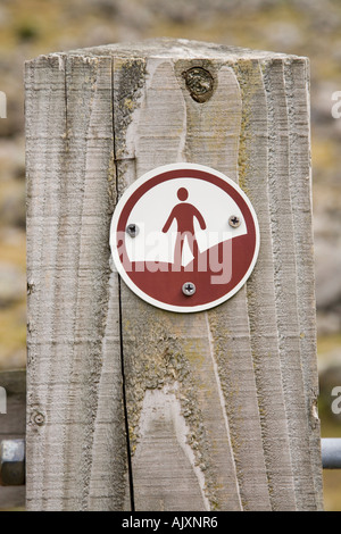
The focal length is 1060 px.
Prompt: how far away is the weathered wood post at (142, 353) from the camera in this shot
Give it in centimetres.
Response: ~54.9 cm.

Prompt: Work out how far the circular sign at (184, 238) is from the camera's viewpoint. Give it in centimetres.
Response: ~55.3 cm.

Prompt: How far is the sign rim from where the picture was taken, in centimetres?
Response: ~55.0 cm.

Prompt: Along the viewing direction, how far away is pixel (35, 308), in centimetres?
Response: ~55.1 cm.

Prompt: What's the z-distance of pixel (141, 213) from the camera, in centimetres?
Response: ~55.1 cm.

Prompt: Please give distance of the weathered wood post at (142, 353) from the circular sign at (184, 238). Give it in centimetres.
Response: ~6.4 cm.

